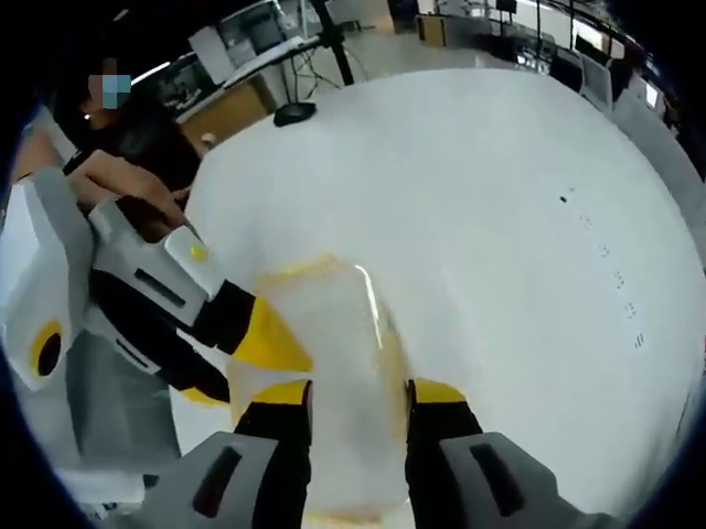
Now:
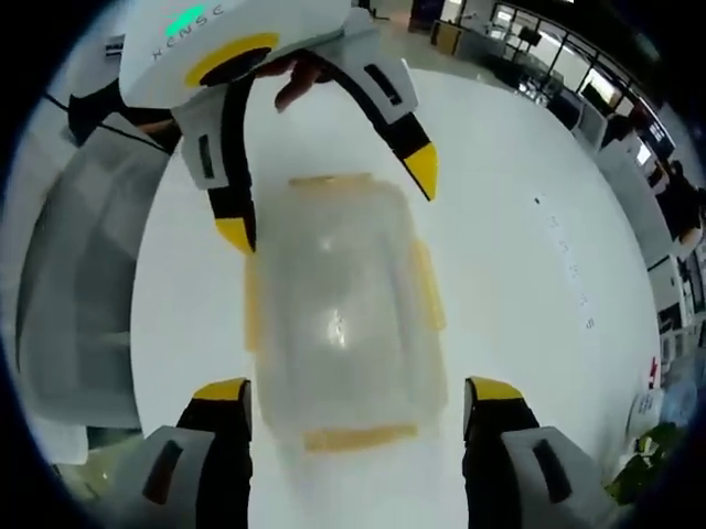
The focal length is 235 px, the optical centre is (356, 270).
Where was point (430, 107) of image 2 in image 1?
[423, 117]
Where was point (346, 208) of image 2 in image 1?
[338, 275]
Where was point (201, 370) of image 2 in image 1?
hidden
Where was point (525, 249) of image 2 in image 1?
[554, 274]
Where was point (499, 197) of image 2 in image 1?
[516, 213]
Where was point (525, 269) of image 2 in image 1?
[555, 301]
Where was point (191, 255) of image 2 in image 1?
hidden
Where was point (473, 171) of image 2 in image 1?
[482, 186]
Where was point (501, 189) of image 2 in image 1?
[518, 200]
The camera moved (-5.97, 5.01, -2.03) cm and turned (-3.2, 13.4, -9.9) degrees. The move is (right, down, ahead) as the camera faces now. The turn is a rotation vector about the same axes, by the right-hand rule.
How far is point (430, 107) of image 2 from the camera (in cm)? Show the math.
Same point in image 1: (423, 117)
Lens distortion: too large to triangulate
Estimated depth ≈ 34.8 cm
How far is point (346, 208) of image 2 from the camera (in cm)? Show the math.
Same point in image 1: (338, 275)
Lens distortion: small
Corrected for the turn = (338, 275) rotated by (3.2, -13.4, 9.9) degrees = (281, 254)
Disparity in x = 281 − 346 = -65 px
Pixels from centre = 281 − 356 = -75 px
Depth = (focal length × move right − pixels from centre × move ahead) / disparity = (235 × (-5.97) − (-75) × (-2.03)) / (-65) = (-1402.95 − 152.25) / (-65) = -1555.2 / (-65) = 23.9 cm
